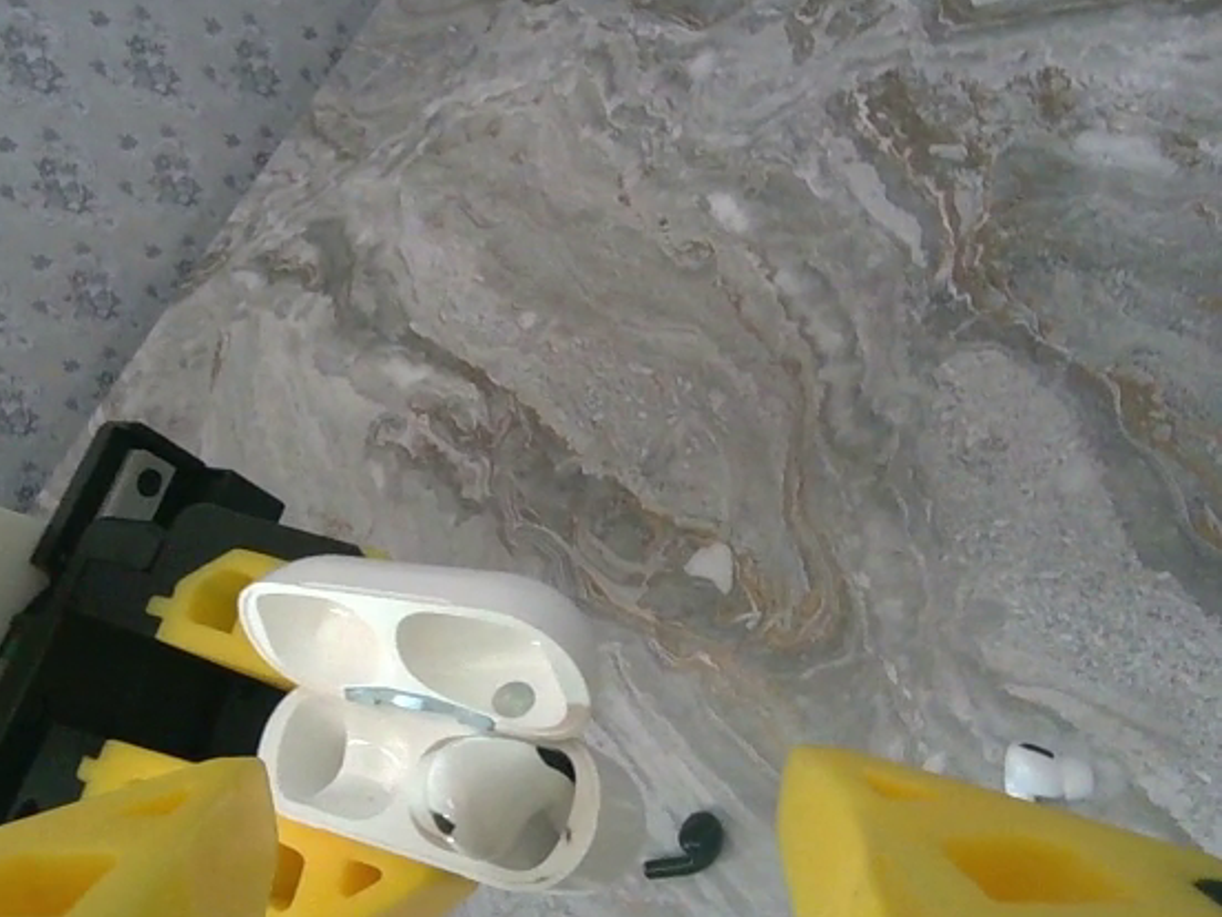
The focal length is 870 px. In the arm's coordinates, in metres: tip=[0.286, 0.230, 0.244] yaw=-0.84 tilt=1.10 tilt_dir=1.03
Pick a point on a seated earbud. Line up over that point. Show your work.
Seated earbud: at (510, 785)
Spot straight below the gripper: (609, 823)
Offset right in the image ≈ -0.014 m
Offset up in the image ≈ 0.006 m
Image right, in the arm's axes = (cos(yaw), sin(yaw)) = (cos(-0.84), sin(-0.84)) = (0.667, -0.745)
Image up, in the arm's axes = (-sin(yaw), cos(yaw)) = (0.745, 0.667)
Move = offset right · image right + offset up · image up = -0.014 · (0.667, -0.745) + 0.006 · (0.745, 0.667) = (-0.005, 0.014) m
Target = tip + move = (0.286, 0.230) + (-0.005, 0.014) = (0.281, 0.244) m
Length of the move = √((-0.005)² + 0.014²) = 0.015 m
Lined up already (within 0.02 m)? 0.015 < 0.02, so yes
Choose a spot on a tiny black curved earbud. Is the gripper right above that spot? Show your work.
Tiny black curved earbud: at (685, 840)
Spot straight below the gripper: (609, 823)
Offset right in the image ≈ -0.067 m (measured in the arm's xy plane; from this camera angle, the point appears right of the landing spot)
Offset up in the image ≈ 0.032 m
Image right, in the arm's axes = (cos(yaw), sin(yaw)) = (cos(-0.84), sin(-0.84)) = (0.667, -0.745)
Image up, in the arm's axes = (-sin(yaw), cos(yaw)) = (0.745, 0.667)
Move = offset right · image right + offset up · image up = -0.067 · (0.667, -0.745) + 0.032 · (0.745, 0.667) = (-0.021, 0.071) m
Target = tip + move = (0.286, 0.230) + (-0.021, 0.071) = (0.265, 0.301) m
Length of the move = √((-0.021)² + 0.071²) = 0.074 m
Lined up (within 0.02 m)? 0.074 ≥ 0.02, so no
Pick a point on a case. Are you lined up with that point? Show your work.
Case: at (386, 714)
Spot straight below the gripper: (609, 823)
Offset right in the image ≈ -0.034 m
Offset up in the image ≈ 0.018 m
Image right, in the arm's axes = (cos(yaw), sin(yaw)) = (cos(-0.84), sin(-0.84)) = (0.667, -0.745)
Image up, in the arm's axes = (-sin(yaw), cos(yaw)) = (0.745, 0.667)
Move = offset right · image right + offset up · image up = -0.034 · (0.667, -0.745) + 0.018 · (0.745, 0.667) = (-0.009, 0.037) m
Target = tip + move = (0.286, 0.230) + (-0.009, 0.037) = (0.277, 0.267) m
Length of the move = √((-0.009)² + 0.037²) = 0.038 m
Lined up (within 0.02 m)? 0.038 ≥ 0.02, so no
